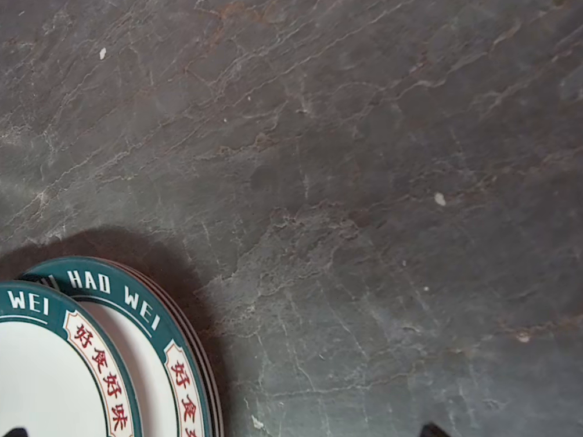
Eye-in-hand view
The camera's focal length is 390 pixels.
[request] nearer the camera? the spot at (34,221) or the spot at (236,280)
[reply] spot at (236,280)
[request] Depth reading at the spot at (150,301)? Report lengths in centimeters. Roughly is fine. Just the number.
[reply] 20
[request] Give me the direct distance from the spot at (287,246) to the spot at (551,427). Report lengths in centimeters. Roughly is fine. Just the number.
[reply] 13
[request] Please estimate how far the spot at (559,329) lies from the spot at (434,288). Report lengths in centimeters. Roughly is fine. Just the number.
[reply] 5
[request] From the camera, how far is the spot at (434,288)? Report lengths in centimeters. Roughly is fine. Just the number.
[reply] 20
[request] Please report the distance between the lens and the spot at (287,246). Report lengths in centimeters. Roughly is fine. Just the number.
[reply] 21
[request] Estimate depth: the spot at (559,329). Report lengths in centimeters. Roughly is fine. Just the number.
[reply] 19
